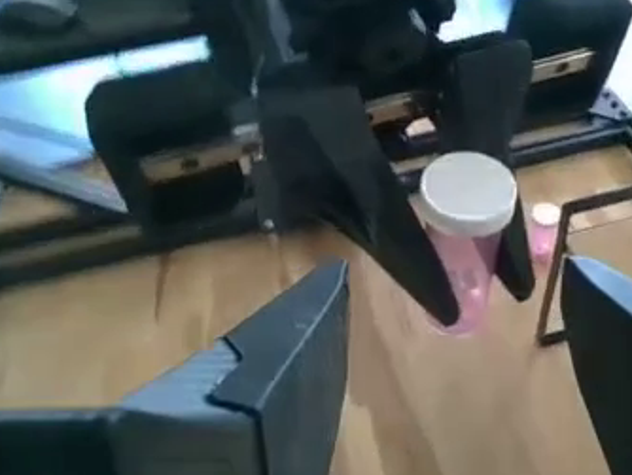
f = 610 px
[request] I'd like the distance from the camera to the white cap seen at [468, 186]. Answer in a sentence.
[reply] From where the picture was taken, the white cap seen at [468, 186] is about 16 centimetres away.
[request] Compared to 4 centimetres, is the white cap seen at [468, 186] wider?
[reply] No
